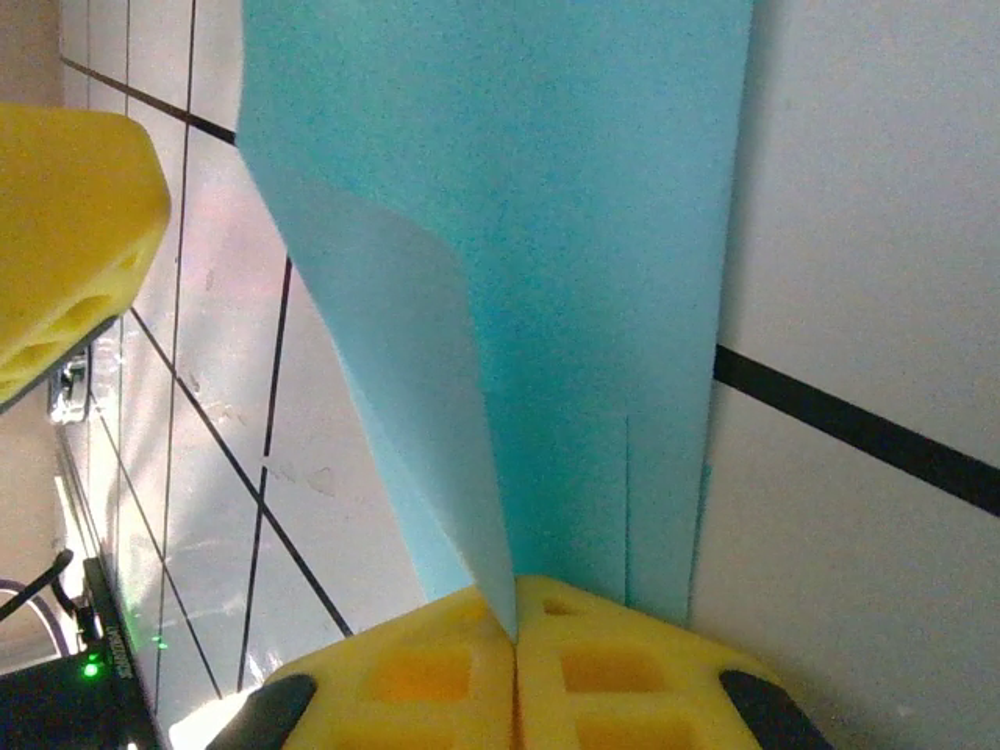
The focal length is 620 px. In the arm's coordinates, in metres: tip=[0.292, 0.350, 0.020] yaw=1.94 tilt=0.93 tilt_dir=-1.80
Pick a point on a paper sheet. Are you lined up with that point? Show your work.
Paper sheet: pixel (594, 235)
Where the gripper would land if it went straight down: (549, 596)
Error right in the image ≈ 0.016 m
Error up in the image ≈ 0.054 m
Image right, in the arm's axes = (cos(yaw), sin(yaw)) = (cos(1.94), sin(1.94)) = (-0.361, 0.933)
Image up, in the arm's axes = (-sin(yaw), cos(yaw)) = (-0.933, -0.361)
Move = error right · image right + error up · image up = 0.016 · (-0.361, 0.933) + 0.054 · (-0.933, -0.361) = (-0.056, -0.005) m
New position = tip + move = (0.292, 0.350) + (-0.056, -0.005) = (0.236, 0.345) m
Length of the move = √((-0.056)² + (-0.005)²) = 0.056 m
Lined up (within 0.02 m)? 0.056 ≥ 0.02, so no
